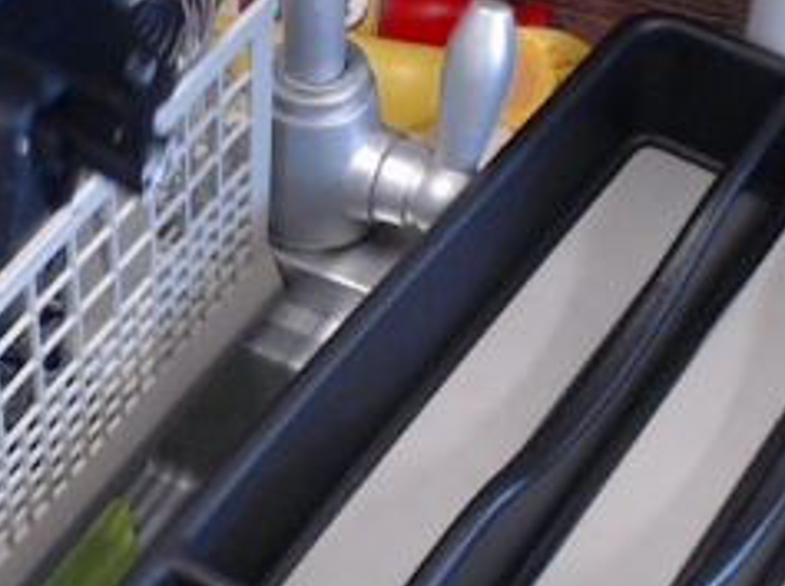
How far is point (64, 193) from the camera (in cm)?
41.0
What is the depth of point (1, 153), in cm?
36.9
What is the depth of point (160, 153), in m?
0.368
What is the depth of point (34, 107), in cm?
36.8
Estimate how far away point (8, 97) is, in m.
0.366
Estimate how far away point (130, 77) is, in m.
0.352
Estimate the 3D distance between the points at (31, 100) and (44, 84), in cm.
0.4
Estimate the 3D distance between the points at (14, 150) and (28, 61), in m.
0.022
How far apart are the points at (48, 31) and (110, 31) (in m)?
0.011
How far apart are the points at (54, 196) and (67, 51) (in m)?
0.063
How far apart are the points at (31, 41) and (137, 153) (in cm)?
2.8
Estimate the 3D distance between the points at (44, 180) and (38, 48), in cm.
5.6
